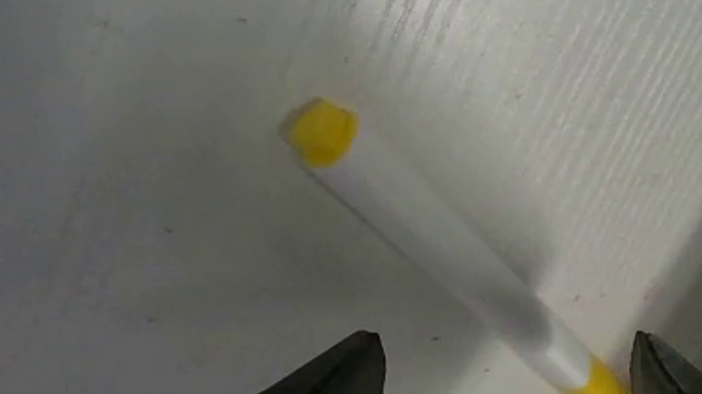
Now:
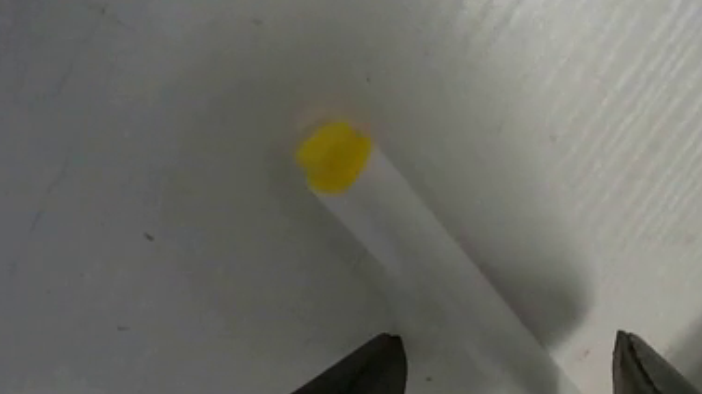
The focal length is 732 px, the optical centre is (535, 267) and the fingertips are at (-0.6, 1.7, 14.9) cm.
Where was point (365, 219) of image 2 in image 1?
[360, 189]
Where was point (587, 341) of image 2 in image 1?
[575, 284]
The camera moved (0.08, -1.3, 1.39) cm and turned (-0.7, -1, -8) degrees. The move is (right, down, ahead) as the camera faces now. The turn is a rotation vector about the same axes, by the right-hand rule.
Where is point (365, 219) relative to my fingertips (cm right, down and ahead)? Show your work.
Same point in image 1: (360, 189)
Lens distortion: small
Corrected for the turn = (360, 189) rotated by (0.7, 1, 8) degrees = (386, 158)
Shift in y = 158 − 219 = -61 px
Pixels from centre = 158 − 267 = -109 px
Depth = (focal length × move down − pixels from centre × move ahead) / shift = (732 × (-1.3) − (-109) × 1.39) / (-61) = (-951.6 − (-151.51)) / (-61) = -800.09 / (-61) = 13.1 cm
Right of the camera = (x − centre x) × depth / focal length = (365 − 535) × 13.1 / 732 = -3.0 cm
Down from the camera = (y − centre y) × depth / focal length = (219 − 267) × 13.1 / 732 = -0.9 cm
From the fingertips = (right, down, depth) − fingertips = (-3.0, -0.9, 13.1) − (-0.6, 1.7, 14.9) = (-2.4, -2.6, -1.8) cm
Between the fingers? no
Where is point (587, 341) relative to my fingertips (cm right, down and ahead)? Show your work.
Same point in image 1: (575, 284)
Lens distortion: small
Corrected for the turn = (575, 284) rotated by (0.7, 1, 8) degrees = (586, 281)
Shift in y = 281 − 341 = -60 px
Pixels from centre = 281 − 267 = 14 px
Depth = (focal length × move down − pixels from centre × move ahead) / shift = (732 × (-1.3) − 14 × 1.39) / (-60) = (-951.6 − 19.46) / (-60) = -971.06 / (-60) = 16.2 cm
Right of the camera = (x − centre x) × depth / focal length = (587 − 535) × 16.2 / 732 = 1.2 cm
Down from the camera = (y − centre y) × depth / focal length = (341 − 267) × 16.2 / 732 = 1.6 cm
From the fingertips = (right, down, depth) − fingertips = (1.2, 1.6, 16.2) − (-0.6, 1.7, 14.9) = (1.8, -0.1, 1.3) cm
Between the fingers? maybe
